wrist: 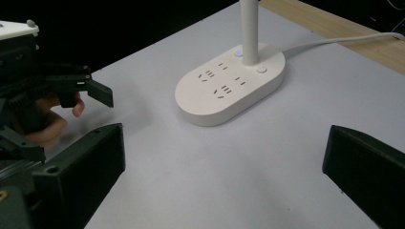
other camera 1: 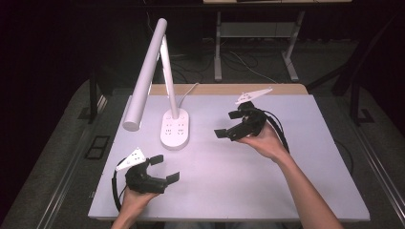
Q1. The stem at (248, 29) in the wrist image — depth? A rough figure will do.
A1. About 10in

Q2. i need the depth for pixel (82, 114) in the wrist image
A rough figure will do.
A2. About 15in

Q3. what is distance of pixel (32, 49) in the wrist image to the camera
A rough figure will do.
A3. About 9in

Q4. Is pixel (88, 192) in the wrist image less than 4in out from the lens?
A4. Yes

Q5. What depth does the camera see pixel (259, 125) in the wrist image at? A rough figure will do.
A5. About 11in

